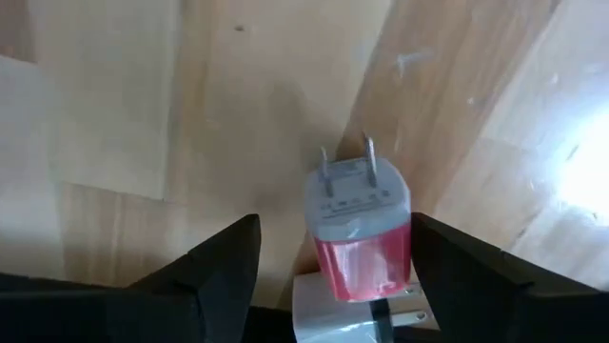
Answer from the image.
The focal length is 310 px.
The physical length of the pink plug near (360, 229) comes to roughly 1.8 in.
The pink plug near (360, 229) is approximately 1.2 in in width.
